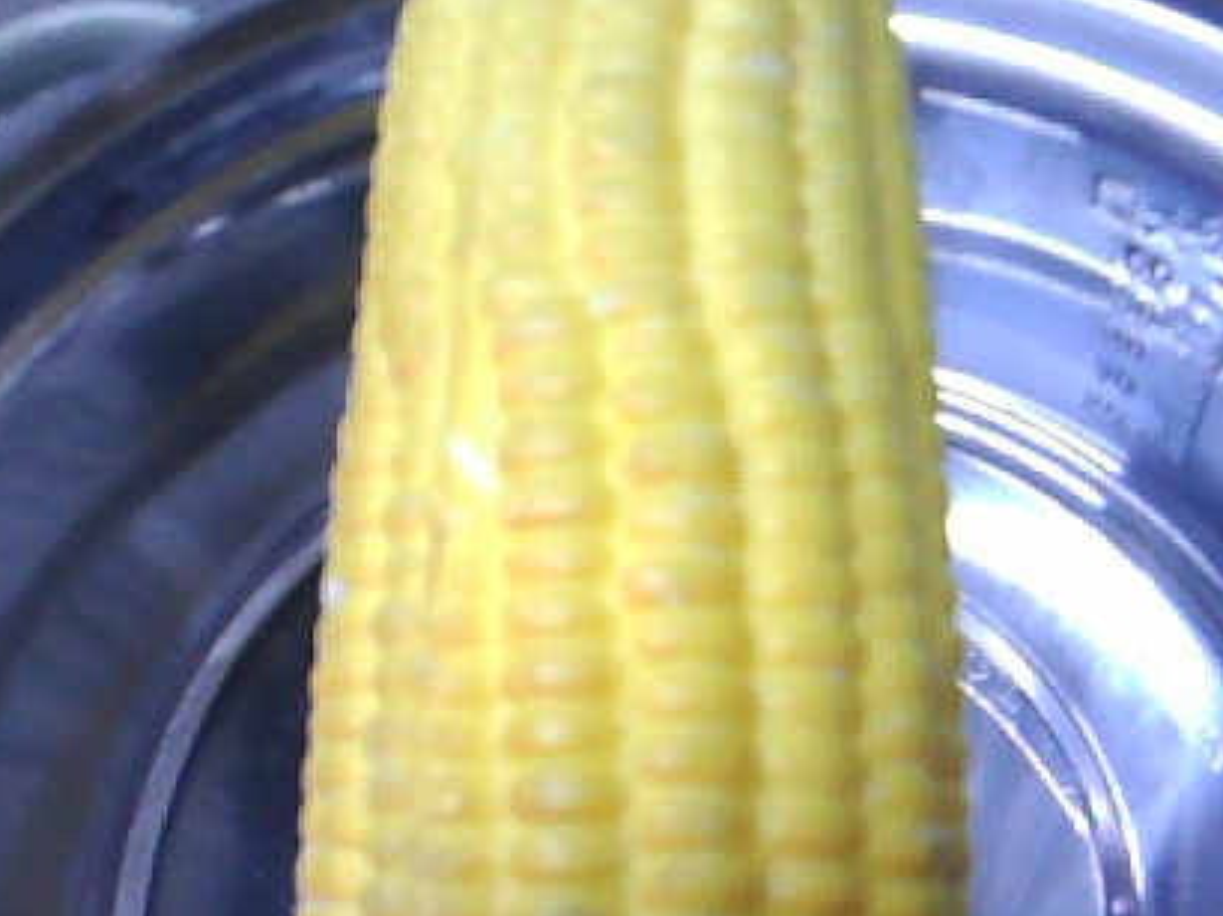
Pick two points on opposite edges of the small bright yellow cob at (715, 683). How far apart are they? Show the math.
Actual span ≈ 4.5 cm
Edges: (315, 690), (953, 679)
Span in pixels = √((953 − 315)² + (690 − 679)²) = 638 px
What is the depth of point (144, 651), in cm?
22.3
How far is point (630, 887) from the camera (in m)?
0.090
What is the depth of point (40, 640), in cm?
20.9
